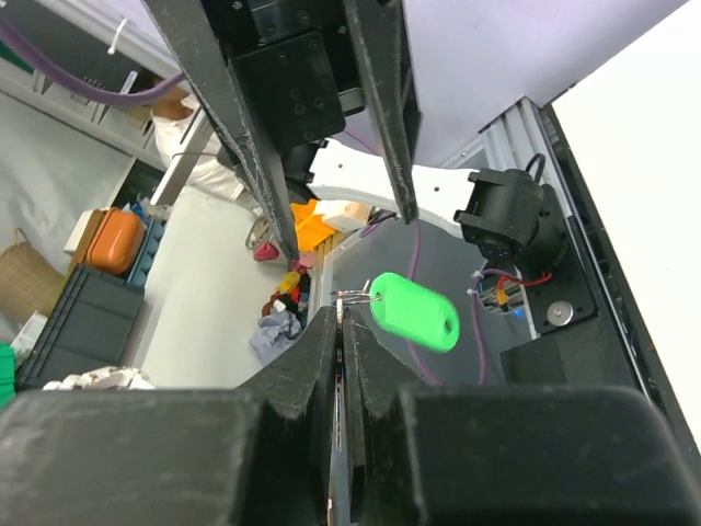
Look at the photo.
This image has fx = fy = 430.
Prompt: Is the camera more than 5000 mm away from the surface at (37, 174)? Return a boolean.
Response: false

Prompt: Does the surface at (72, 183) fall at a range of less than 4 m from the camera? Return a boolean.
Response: true

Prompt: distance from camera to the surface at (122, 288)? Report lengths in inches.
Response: 82.9 in

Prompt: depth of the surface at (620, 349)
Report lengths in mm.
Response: 420 mm

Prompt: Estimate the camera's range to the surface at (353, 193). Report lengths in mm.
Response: 517 mm

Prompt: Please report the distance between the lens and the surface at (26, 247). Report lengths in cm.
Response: 196.2 cm

